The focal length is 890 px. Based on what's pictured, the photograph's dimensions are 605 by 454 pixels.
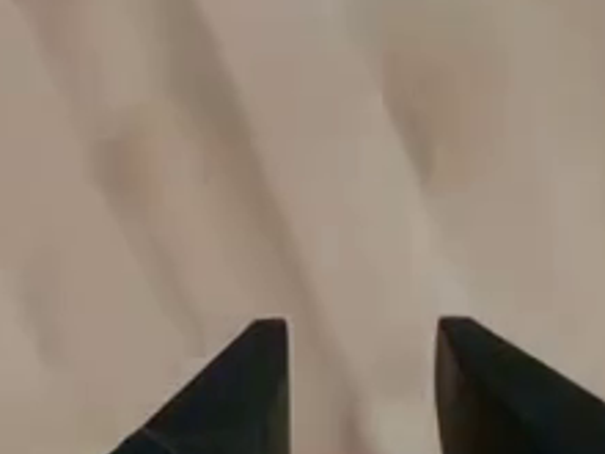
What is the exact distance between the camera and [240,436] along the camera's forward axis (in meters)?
0.074

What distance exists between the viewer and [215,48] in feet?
0.880

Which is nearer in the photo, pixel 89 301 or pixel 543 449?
pixel 543 449

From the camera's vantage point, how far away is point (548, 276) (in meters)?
0.275

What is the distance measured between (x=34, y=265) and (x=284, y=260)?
83mm

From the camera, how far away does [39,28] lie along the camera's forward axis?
273 mm

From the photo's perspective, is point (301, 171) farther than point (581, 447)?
Yes

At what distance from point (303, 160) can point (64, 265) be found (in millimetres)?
87

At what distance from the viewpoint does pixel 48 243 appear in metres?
0.289

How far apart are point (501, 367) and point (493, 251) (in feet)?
0.619

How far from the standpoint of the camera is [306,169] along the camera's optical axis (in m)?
0.275

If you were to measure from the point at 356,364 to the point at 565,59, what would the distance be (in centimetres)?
11.4

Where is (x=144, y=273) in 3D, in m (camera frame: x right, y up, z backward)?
(-0.051, -0.015, -0.288)

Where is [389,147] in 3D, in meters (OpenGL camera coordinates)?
(0.026, 0.024, -0.270)

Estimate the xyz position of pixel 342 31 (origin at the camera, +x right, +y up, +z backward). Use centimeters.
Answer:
(1.2, 5.8, -26.3)

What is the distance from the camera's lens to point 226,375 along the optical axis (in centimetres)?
8.8

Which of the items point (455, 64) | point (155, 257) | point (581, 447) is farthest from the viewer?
point (155, 257)

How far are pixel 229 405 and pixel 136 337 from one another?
0.724 ft

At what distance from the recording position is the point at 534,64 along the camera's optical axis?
10.24 inches

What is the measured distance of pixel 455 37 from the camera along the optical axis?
0.854ft

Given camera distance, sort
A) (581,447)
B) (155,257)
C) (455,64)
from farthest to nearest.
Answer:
(155,257)
(455,64)
(581,447)

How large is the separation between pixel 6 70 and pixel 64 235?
56 mm

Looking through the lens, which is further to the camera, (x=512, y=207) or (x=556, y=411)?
(x=512, y=207)
